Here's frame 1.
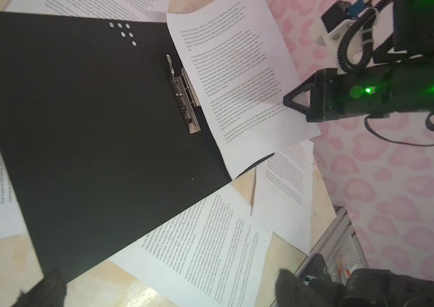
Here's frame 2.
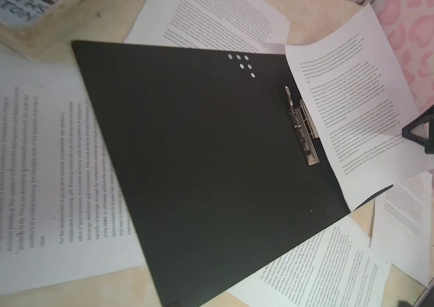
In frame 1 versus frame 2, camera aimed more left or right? right
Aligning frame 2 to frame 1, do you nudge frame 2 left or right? left
